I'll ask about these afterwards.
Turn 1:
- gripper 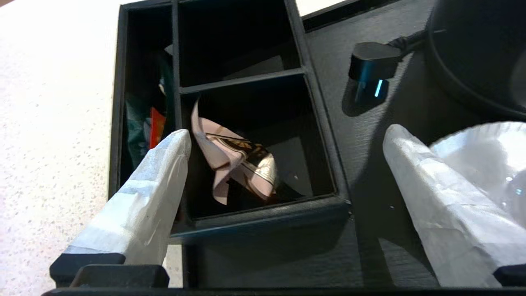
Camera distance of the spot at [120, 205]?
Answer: Approximately 92 mm.
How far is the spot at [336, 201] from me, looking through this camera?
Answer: The spot at [336, 201] sits about 137 mm away.
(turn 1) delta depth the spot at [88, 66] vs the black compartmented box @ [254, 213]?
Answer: Roughly 232 mm.
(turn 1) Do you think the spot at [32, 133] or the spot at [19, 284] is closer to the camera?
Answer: The spot at [19, 284], it seems.
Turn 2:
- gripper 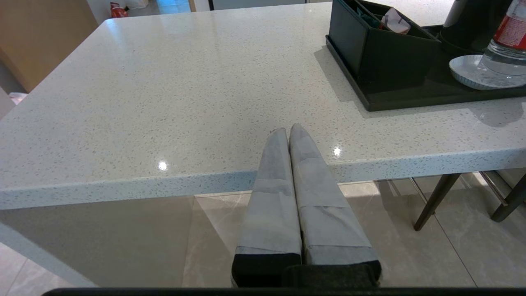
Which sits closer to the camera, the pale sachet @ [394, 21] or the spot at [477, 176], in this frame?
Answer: The pale sachet @ [394, 21] is closest.
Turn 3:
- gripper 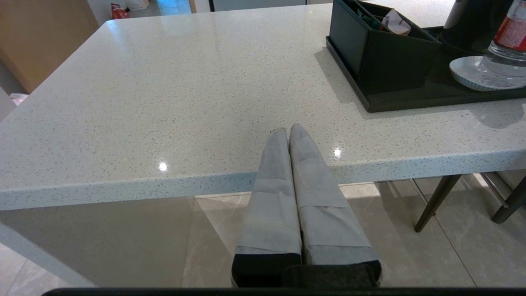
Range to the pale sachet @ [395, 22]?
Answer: The pale sachet @ [395, 22] sits about 404 mm away.
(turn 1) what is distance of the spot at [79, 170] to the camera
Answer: Somewhere near 305 mm.
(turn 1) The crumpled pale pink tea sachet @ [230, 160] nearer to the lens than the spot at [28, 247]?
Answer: Yes
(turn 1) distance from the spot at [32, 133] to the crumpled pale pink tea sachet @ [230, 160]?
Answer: Roughly 359 mm.
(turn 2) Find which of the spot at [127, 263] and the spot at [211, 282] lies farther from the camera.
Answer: I think the spot at [211, 282].
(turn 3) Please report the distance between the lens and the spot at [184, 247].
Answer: 1130 mm or so.
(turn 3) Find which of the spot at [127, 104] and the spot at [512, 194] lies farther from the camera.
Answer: That would be the spot at [512, 194].
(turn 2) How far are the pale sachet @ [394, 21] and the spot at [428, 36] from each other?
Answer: Straight line: 55 mm.
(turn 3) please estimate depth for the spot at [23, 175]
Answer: That's 332 mm.
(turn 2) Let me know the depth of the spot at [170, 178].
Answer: It's 315 mm away.
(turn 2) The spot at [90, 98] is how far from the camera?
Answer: The spot at [90, 98] sits about 448 mm away.
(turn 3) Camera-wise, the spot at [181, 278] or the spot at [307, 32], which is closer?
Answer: The spot at [307, 32], I think.
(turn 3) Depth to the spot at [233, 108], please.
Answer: Around 406 mm.
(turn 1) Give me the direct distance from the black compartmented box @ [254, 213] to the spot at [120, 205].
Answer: ~66 mm
